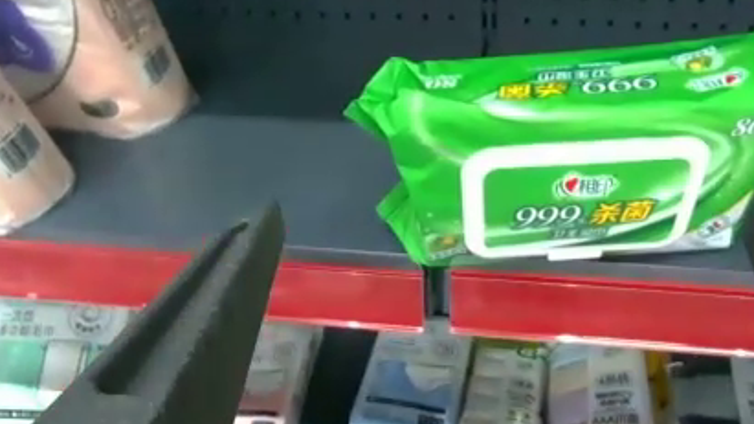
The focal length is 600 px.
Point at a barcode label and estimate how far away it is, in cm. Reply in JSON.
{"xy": [15, 149], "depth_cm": 35.7}
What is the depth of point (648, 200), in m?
0.30
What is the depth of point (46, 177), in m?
0.38
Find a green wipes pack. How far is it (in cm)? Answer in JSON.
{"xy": [582, 155], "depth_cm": 28.2}
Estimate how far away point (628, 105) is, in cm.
27.6
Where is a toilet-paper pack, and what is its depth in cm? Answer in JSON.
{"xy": [406, 406], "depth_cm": 71.0}
